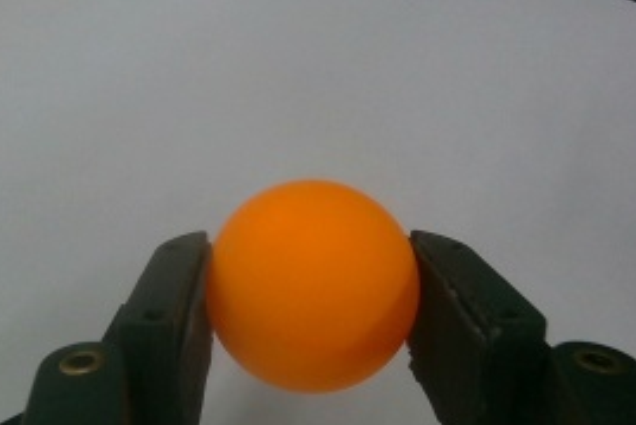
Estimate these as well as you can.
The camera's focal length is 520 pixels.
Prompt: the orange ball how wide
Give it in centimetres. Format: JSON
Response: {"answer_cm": 3}

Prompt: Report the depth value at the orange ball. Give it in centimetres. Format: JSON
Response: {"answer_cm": 7}

